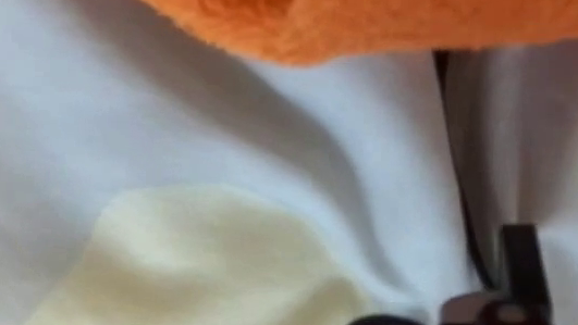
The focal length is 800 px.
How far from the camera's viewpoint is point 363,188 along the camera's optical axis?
19.4 cm

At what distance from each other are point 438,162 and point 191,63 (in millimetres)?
62

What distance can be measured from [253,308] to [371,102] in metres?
0.06

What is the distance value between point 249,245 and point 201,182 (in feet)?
0.06

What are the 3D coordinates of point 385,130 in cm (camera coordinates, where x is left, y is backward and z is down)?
(-2.3, -19.2, -0.8)

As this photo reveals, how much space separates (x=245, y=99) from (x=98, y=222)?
0.04 metres

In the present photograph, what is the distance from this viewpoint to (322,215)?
193mm

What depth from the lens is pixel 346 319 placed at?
0.19 metres

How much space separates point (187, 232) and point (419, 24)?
3.69 inches

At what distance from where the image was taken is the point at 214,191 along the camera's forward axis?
19.3cm

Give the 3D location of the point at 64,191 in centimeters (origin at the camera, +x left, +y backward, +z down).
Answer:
(4.8, -19.2, 0.7)

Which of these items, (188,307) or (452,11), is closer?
(452,11)

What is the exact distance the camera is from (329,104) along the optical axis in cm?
19.1

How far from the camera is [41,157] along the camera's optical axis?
0.19m

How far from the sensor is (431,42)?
0.12 meters

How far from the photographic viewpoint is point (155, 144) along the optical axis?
0.632ft

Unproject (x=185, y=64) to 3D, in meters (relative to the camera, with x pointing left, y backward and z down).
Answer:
(0.023, -0.193, -0.022)

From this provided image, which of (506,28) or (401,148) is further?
(401,148)

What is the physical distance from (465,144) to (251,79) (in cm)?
5.4

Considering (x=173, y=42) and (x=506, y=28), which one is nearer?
(x=506, y=28)

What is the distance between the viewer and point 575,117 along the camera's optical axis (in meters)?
0.19
